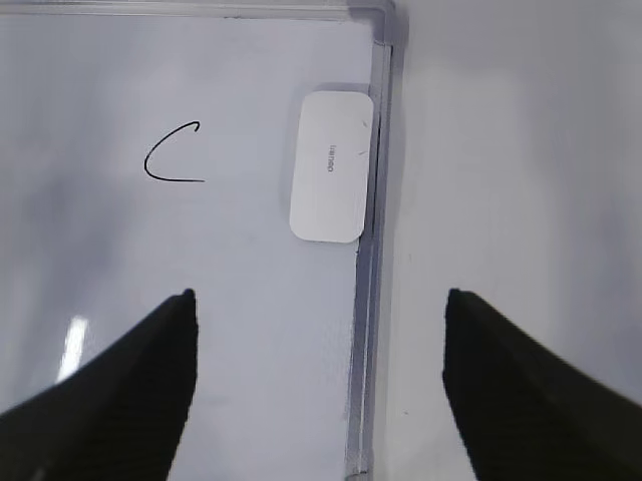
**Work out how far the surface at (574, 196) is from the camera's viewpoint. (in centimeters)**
approximately 41.7 cm

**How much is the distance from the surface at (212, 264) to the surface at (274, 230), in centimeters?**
approximately 6.1 cm

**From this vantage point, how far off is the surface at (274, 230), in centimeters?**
approximately 42.9 cm

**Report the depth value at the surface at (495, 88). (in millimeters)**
approximately 440 mm

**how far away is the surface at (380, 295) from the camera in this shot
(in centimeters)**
approximately 41.8 cm

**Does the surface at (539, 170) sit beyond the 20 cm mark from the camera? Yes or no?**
yes

